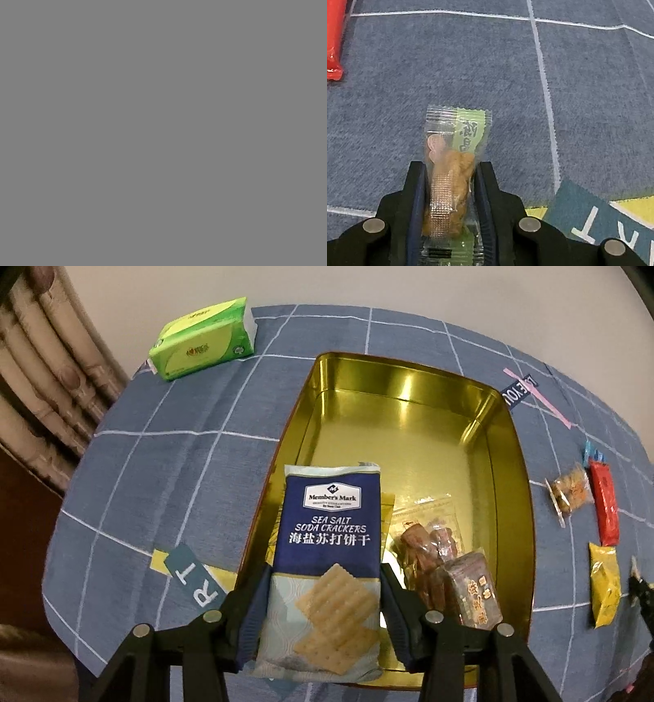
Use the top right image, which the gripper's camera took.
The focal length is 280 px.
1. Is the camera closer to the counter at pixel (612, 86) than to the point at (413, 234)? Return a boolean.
False
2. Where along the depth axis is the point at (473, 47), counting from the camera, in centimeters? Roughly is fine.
Roughly 16 centimeters.
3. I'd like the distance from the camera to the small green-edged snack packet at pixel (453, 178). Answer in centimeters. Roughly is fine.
Roughly 11 centimeters.
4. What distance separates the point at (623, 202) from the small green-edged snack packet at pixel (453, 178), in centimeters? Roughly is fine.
Roughly 9 centimeters.
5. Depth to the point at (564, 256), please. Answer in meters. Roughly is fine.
Roughly 0.07 meters.
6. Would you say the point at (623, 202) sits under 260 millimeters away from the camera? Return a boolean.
True
